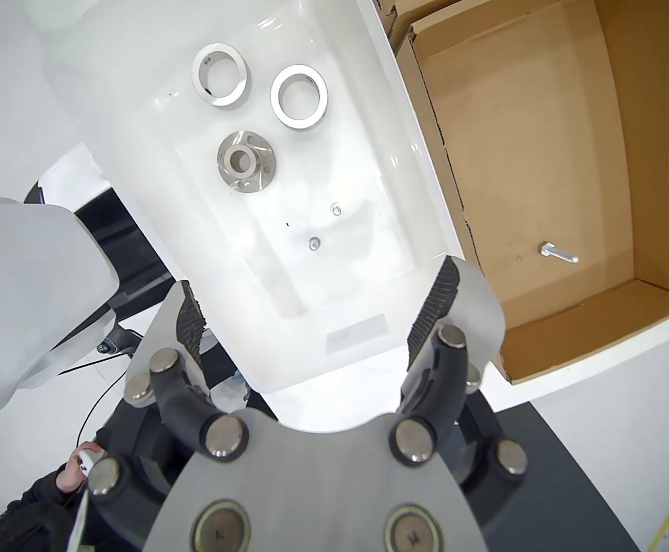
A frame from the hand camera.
please estimate depth for the grey flanged metal hub at pixel (244, 161)
Answer in centimetres. Leave out the unit. 23.2
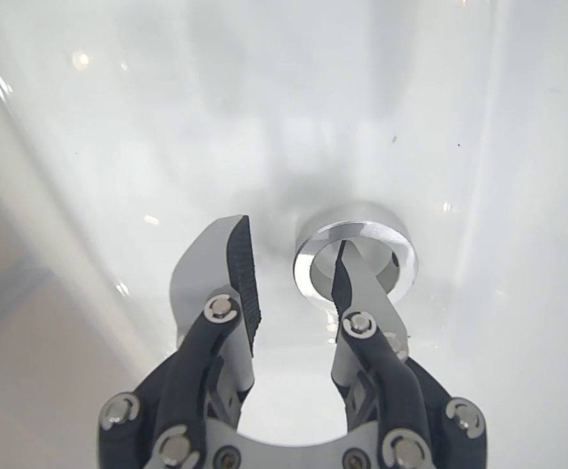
please estimate depth for the point at (109, 141)
Answer in centimetres. Leave out the unit. 12.1
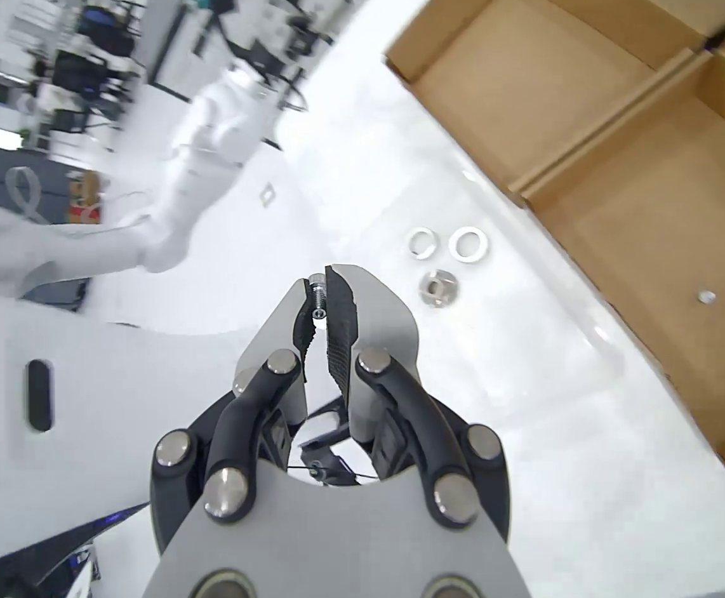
please estimate depth for the small silver screw at pixel (319, 292)
Answer in centimetres. Leave out the unit. 12.5
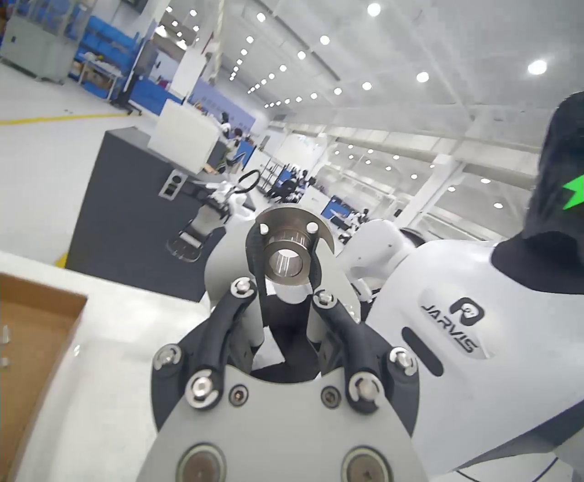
please estimate depth for the dark cabinet at pixel (128, 220)
Answer in centimetres. Leave out the unit. 104.5
